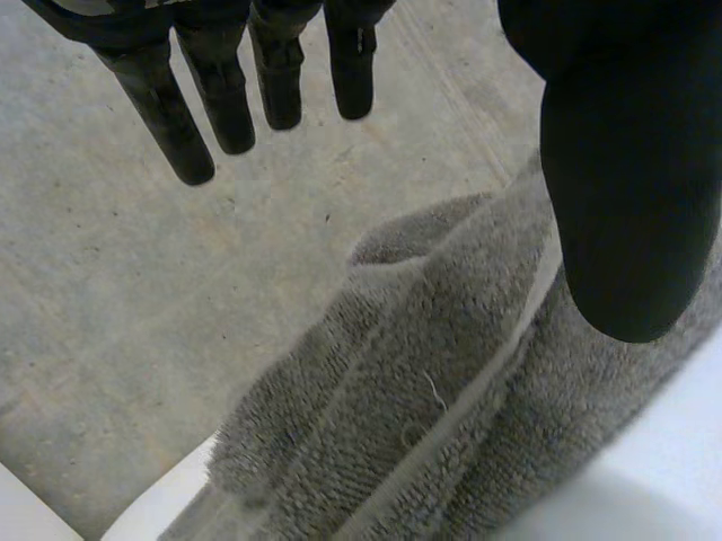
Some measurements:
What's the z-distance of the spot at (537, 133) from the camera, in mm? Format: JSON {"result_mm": 548}
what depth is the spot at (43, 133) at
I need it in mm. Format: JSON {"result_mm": 385}
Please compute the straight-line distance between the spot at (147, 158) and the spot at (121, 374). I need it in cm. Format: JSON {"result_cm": 20.3}
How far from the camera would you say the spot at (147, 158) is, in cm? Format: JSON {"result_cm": 41.1}
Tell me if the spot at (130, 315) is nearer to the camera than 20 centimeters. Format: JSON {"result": false}
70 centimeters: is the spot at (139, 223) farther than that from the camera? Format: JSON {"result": false}
